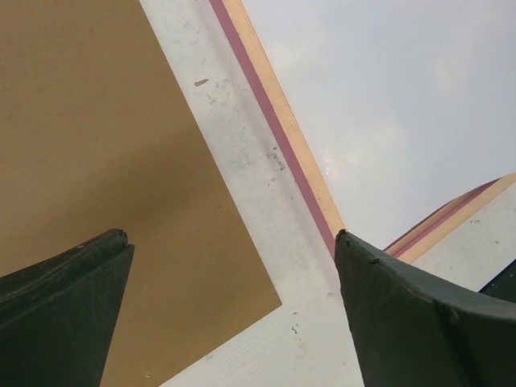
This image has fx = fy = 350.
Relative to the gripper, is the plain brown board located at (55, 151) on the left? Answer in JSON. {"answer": true}
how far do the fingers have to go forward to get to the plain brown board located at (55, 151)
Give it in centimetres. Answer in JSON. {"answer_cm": 10.3}
